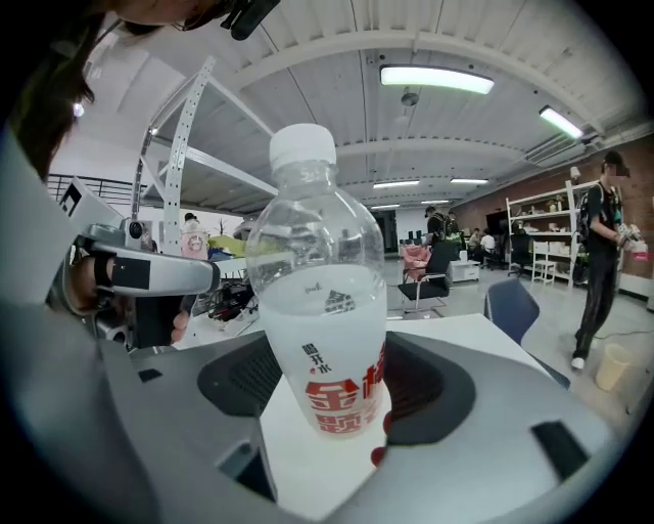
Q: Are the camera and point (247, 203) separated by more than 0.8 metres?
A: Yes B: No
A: A
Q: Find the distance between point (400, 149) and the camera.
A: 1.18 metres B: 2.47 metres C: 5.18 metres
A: B
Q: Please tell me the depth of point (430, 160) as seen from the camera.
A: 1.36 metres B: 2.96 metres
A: B
